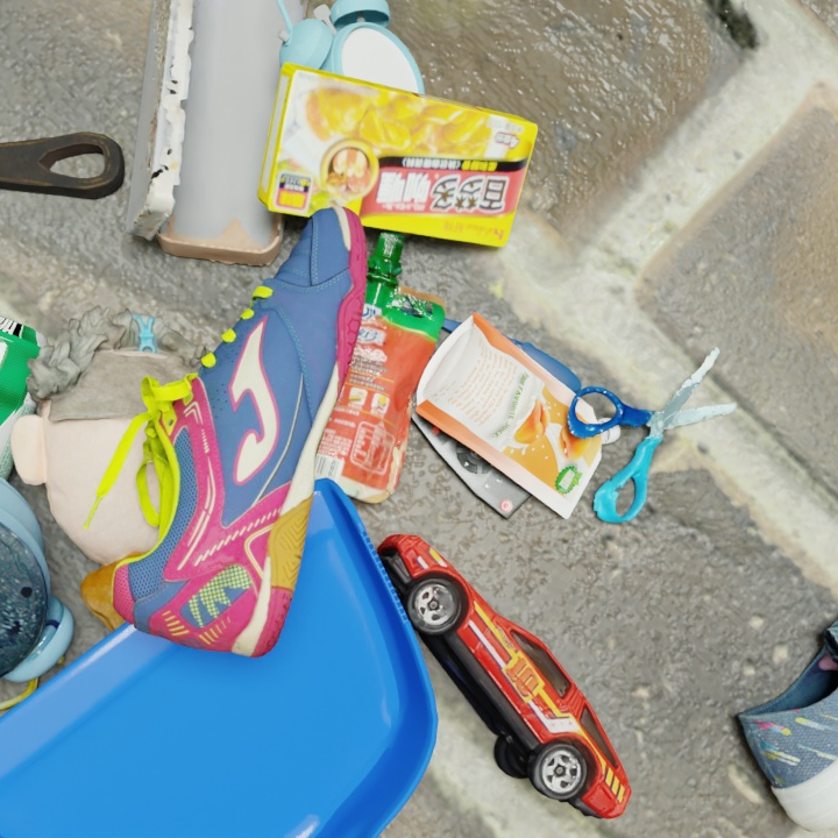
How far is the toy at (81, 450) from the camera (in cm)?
57.5
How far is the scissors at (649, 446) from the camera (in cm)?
64.0
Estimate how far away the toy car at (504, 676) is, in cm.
58.9
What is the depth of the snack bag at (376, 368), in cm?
61.0
